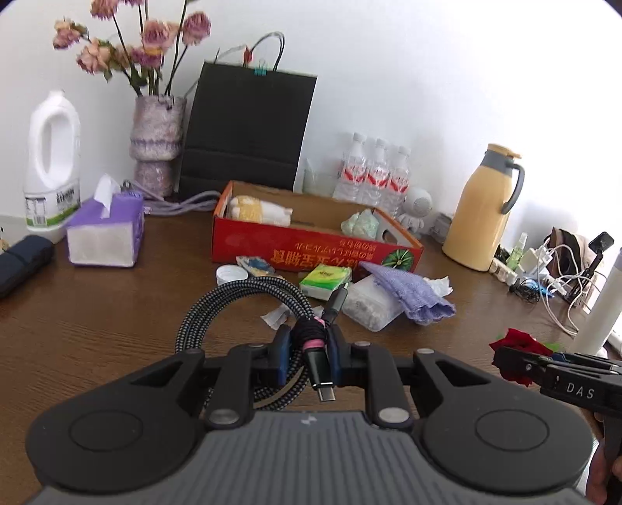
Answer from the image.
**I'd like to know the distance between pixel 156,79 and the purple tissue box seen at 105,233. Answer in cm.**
Straight line: 38.3 centimetres.

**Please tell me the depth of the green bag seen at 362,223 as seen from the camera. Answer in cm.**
Somewhere near 58.1 centimetres.

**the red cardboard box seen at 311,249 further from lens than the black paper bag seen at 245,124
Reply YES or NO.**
NO

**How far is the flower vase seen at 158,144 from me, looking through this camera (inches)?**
Roughly 21.0 inches.

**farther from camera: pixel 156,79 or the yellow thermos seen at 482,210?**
That's the yellow thermos seen at 482,210.

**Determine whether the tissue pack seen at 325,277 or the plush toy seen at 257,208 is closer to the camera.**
The tissue pack is nearer the lens.

